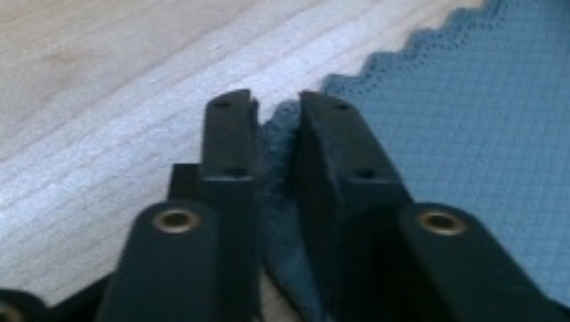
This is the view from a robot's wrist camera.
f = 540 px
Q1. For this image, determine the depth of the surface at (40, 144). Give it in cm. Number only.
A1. 10.7

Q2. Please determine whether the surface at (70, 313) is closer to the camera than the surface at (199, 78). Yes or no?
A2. yes

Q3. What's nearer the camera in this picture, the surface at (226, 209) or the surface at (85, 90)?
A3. surface at (226, 209)

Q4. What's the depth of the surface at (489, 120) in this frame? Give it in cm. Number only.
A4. 11.3

